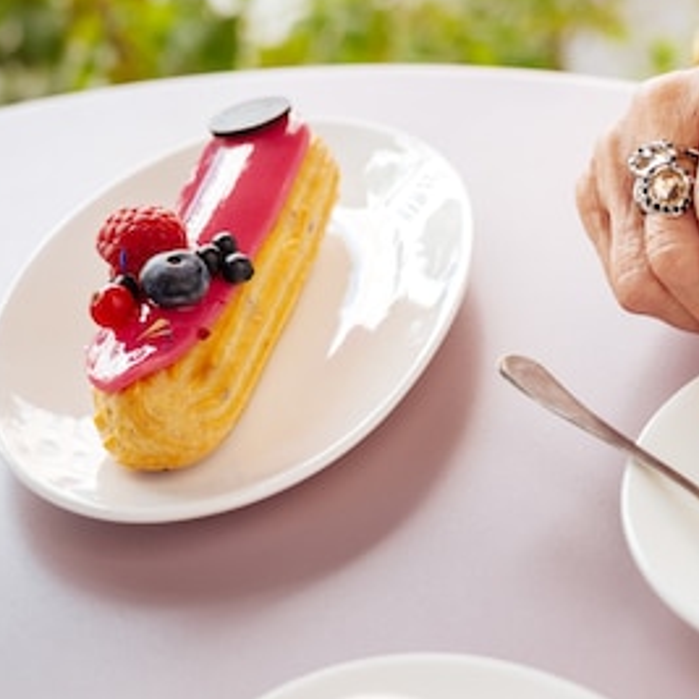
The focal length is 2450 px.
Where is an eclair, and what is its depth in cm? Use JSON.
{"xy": [205, 286], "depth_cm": 70.7}
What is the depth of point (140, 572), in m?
0.672
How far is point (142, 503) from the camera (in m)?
0.680
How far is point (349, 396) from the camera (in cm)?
72.5
